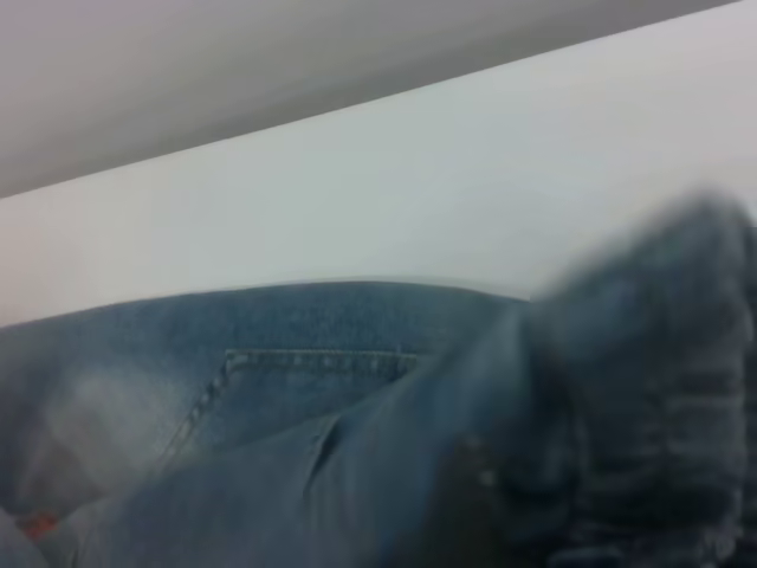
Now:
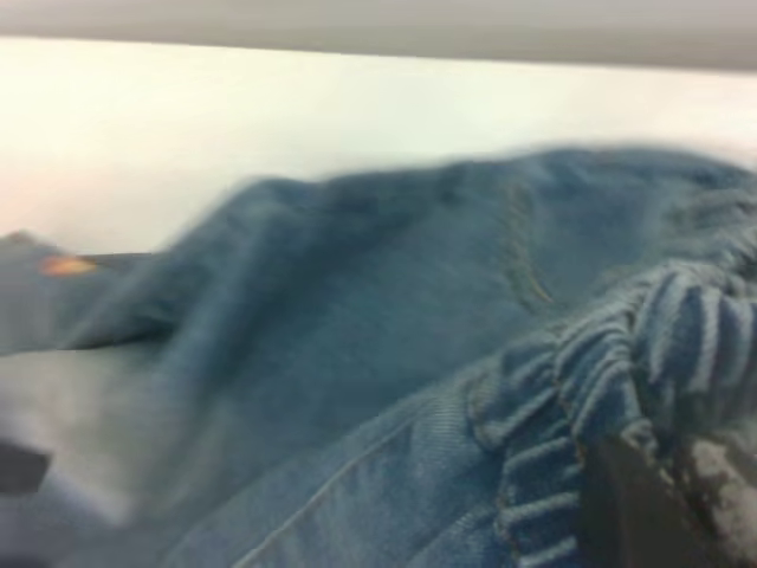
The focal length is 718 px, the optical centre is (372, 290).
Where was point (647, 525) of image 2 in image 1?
on the gripper
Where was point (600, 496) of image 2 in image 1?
on the gripper
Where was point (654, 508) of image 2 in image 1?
on the gripper
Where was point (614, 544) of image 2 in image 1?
on the gripper
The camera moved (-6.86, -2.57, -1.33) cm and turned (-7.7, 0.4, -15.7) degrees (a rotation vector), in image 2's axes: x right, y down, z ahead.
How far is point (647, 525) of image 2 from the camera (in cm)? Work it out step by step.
Same point in image 1: it moves with the camera, so can't triangulate
Depth by eye ≈ 9.5 cm
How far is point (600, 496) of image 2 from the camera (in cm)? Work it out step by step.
Same point in image 1: it moves with the camera, so can't triangulate
Depth by eye ≈ 10.9 cm
